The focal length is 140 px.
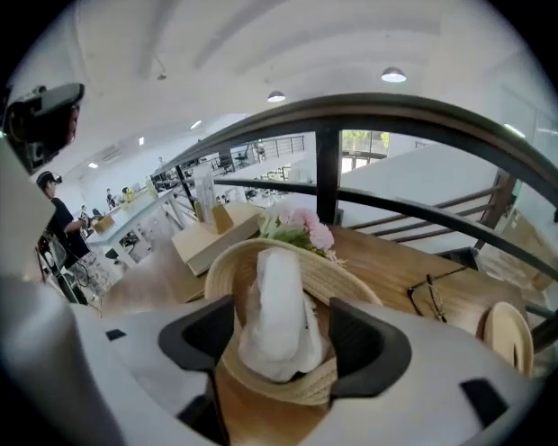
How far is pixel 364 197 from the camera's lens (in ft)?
1.01

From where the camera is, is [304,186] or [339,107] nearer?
[339,107]

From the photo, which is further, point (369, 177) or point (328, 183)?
point (369, 177)

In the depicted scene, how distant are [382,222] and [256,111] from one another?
5.80m

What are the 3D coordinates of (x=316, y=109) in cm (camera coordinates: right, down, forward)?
(7.9, -24.3, 23.8)

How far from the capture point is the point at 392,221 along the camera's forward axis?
4.615ft

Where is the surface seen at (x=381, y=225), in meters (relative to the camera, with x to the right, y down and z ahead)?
(1.350, 0.021, 1.552)

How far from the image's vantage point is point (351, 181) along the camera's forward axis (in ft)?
5.17

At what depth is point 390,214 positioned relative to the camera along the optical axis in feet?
4.66

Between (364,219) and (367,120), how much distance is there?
187.9 cm

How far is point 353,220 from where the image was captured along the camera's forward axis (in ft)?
6.25

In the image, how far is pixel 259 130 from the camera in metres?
0.35

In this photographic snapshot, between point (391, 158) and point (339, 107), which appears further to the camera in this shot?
point (391, 158)

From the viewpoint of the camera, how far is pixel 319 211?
0.41 m

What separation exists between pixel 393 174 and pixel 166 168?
100.60 inches

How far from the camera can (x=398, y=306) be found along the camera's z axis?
0.507 feet

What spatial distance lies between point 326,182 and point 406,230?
175.4 cm

